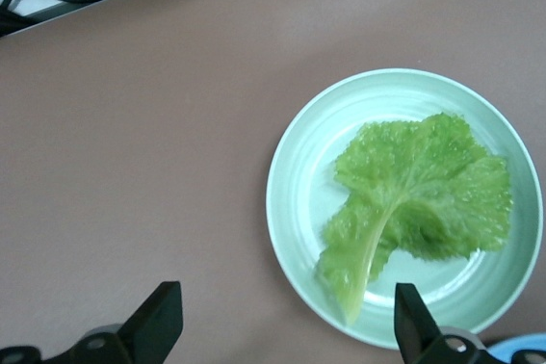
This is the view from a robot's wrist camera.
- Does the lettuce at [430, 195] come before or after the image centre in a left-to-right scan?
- After
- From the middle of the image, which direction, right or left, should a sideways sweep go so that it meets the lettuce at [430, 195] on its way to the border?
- Right
